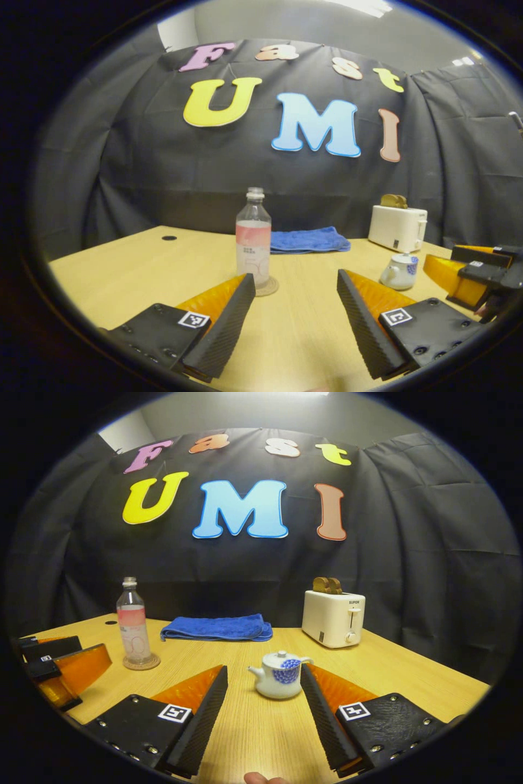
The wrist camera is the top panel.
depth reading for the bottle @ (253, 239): 10.9 in
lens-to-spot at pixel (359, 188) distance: 24.7 in
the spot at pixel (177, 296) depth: 9.4 in
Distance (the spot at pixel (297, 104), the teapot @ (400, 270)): 29.4 in
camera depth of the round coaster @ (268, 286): 11.7 in
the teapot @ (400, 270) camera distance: 8.7 in
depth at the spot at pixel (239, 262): 11.4 in
